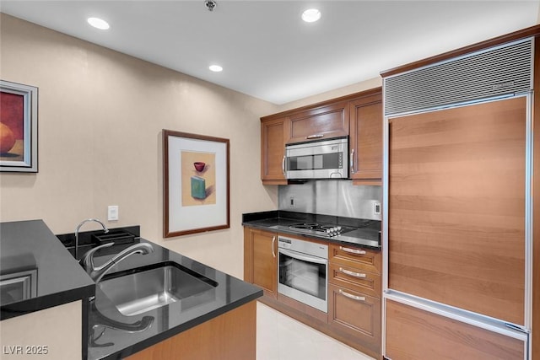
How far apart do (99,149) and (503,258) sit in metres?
2.82

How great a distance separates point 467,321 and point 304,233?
133 cm

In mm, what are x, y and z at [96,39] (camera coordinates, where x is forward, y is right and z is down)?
(1987, -1320, -1073)

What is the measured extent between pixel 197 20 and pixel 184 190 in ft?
4.84

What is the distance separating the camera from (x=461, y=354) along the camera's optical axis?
1614 mm

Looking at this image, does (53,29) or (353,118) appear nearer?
(53,29)

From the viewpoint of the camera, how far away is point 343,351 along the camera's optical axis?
2211 mm

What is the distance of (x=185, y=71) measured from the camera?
2.54m

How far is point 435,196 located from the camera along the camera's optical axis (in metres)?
1.70

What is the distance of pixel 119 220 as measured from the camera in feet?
7.13

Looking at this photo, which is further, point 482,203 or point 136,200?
point 136,200

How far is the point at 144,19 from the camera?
5.76ft

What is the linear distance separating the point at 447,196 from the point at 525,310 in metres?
0.70

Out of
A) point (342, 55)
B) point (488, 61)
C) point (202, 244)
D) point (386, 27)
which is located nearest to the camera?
point (488, 61)

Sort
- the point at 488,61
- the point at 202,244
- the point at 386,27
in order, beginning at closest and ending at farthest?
the point at 488,61
the point at 386,27
the point at 202,244

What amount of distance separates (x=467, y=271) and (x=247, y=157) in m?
2.34

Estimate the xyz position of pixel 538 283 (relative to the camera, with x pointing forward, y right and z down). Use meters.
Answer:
(1.37, 1.41, 0.55)

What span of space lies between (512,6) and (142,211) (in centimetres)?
303

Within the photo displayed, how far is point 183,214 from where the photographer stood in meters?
2.56

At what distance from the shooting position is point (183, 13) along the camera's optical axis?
1.69 metres

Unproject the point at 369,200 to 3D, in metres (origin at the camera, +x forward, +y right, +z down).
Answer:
(2.74, 1.04, 0.21)

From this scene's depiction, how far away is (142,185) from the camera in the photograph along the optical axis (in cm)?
230

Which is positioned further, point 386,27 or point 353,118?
point 353,118
